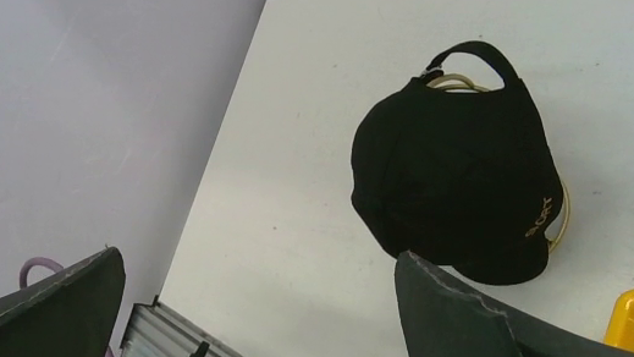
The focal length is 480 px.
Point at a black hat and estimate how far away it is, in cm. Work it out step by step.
Position in the image: (458, 187)
Edge pixels: (378, 240), (543, 127)
Size in the image = sqrt((543 - 378)^2 + (240 - 127)^2) = 200 px
True size ≈ 15.8 cm
Distance = focal length * true size / size in the image = 480 * 15.8 / 200 = 37.9 cm
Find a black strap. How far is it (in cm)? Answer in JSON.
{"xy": [480, 49], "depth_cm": 37.1}
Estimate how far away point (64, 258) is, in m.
0.88
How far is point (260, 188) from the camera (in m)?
0.85
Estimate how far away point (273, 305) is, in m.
0.75
